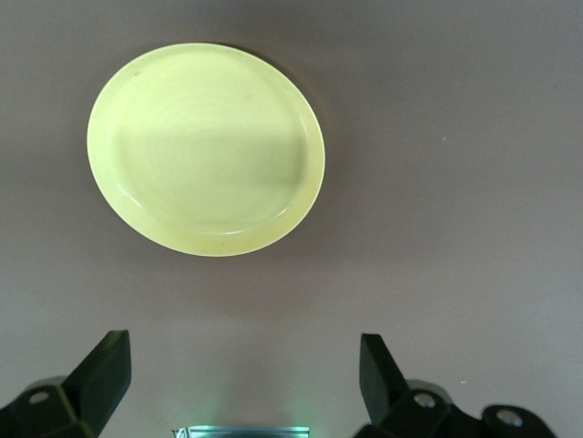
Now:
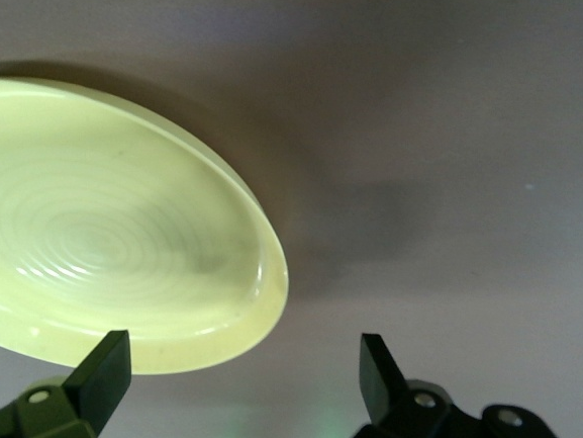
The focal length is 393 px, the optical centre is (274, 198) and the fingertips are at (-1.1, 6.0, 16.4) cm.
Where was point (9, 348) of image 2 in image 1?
[130, 224]
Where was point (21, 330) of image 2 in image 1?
[138, 216]
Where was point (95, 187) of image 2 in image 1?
[226, 117]
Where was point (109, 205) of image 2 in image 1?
[229, 131]
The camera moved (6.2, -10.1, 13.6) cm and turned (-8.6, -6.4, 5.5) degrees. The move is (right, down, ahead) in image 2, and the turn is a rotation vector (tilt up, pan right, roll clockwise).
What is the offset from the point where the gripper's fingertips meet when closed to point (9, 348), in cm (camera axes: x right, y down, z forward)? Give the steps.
Same point in image 1: (130, 224)
Lens distortion: small
Corrected for the turn = (130, 224) rotated by (8.6, 6.4, -5.5) degrees = (178, 176)
Shift in y = 176 - 348 = -172 px
Pixels from centre = 176 - 198 = -22 px
Depth = (focal length * move down - pixels from centre * move ahead) / shift = (393 * (-10.1) - (-22) * 13.6) / (-172) = (-3969.3 - (-299.2)) / (-172) = -3670.1 / (-172) = 21.3 cm
Right of the camera ≈ -14.6 cm
Down from the camera ≈ 8.2 cm
From the fingertips = (right, down, depth) - fingertips = (-14.6, 8.2, 21.3) - (-1.1, 6.0, 16.4) = (-13.5, 2.2, 4.9) cm
Would the fingertips close on that exact spot? no
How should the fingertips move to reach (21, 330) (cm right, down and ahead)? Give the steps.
Same point in image 1: (138, 216)
Lens distortion: small
Corrected for the turn = (138, 216) rotated by (8.6, 6.4, -5.5) degrees = (185, 168)
Shift in x = 185 - 21 = 164 px
Pixels from centre = 185 - 274 = -89 px
Depth = (focal length * move right - pixels from centre * move ahead) / shift = (393 * 6.2 - (-89) * 13.6) / 164 = (2436.6 - (-1210.4)) / 164 = 3647 / 164 = 22.2 cm
Right of the camera ≈ -14.5 cm
Down from the camera ≈ 7.6 cm
From the fingertips = (right, down, depth) - fingertips = (-14.5, 7.6, 22.2) - (-1.1, 6.0, 16.4) = (-13.4, 1.6, 5.8) cm
Would the fingertips close on that exact spot? no
